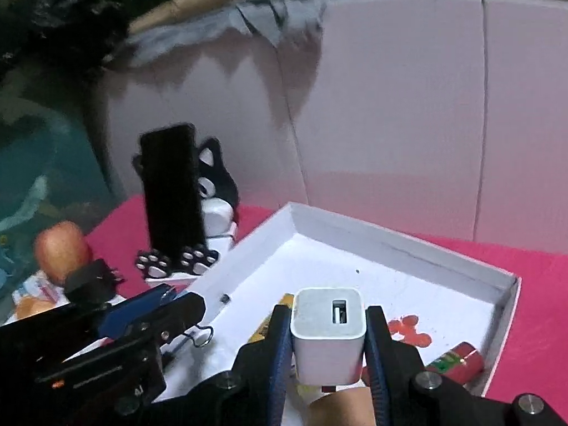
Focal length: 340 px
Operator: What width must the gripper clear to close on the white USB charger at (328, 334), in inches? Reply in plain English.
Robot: The width across the white USB charger at (328, 334) works out to 0.9 in.
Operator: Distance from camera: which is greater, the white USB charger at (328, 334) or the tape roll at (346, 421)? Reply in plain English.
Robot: Of the white USB charger at (328, 334) and the tape roll at (346, 421), the more distant from the viewpoint is the tape roll.
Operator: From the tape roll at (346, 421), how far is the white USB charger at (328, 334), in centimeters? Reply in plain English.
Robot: Taking depth into account, the tape roll at (346, 421) and the white USB charger at (328, 334) are 10.7 cm apart.
